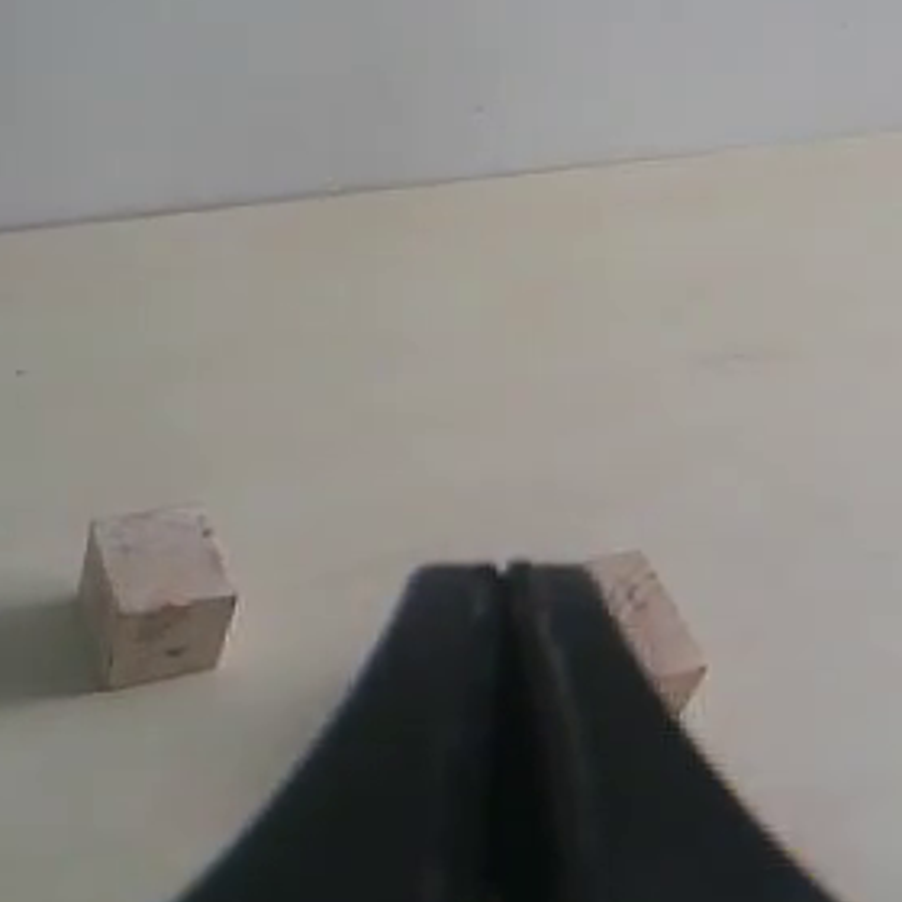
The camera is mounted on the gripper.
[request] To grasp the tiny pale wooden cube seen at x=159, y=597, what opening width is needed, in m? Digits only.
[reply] 0.049
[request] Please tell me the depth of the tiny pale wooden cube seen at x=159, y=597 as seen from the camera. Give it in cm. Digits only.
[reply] 50.4
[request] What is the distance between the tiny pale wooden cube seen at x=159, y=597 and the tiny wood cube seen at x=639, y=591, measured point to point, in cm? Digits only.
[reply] 16.2
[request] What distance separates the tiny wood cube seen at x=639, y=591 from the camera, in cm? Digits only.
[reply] 54.7
